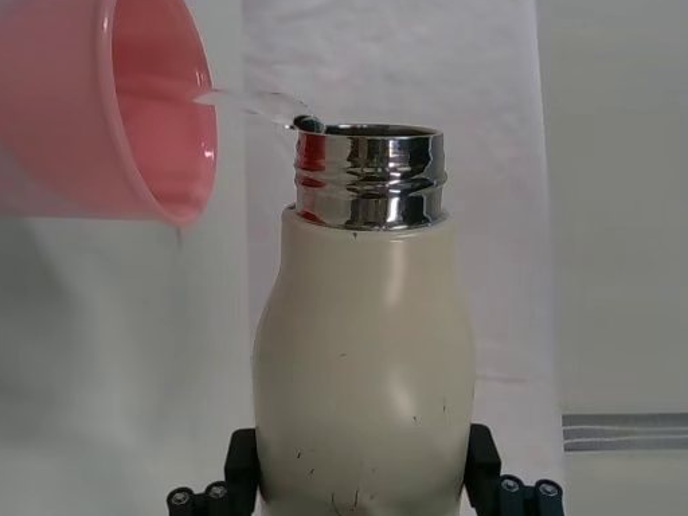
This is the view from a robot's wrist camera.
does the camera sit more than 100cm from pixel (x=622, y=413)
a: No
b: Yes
a
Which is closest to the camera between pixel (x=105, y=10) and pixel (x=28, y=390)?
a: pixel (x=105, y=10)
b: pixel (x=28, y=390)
a
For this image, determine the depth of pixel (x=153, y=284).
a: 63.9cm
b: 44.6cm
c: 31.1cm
c
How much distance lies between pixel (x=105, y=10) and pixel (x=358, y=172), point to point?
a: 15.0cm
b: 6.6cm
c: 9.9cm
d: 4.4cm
b
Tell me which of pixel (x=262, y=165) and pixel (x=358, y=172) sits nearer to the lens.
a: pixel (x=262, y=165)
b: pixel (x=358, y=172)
b
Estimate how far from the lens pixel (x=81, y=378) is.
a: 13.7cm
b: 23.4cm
b
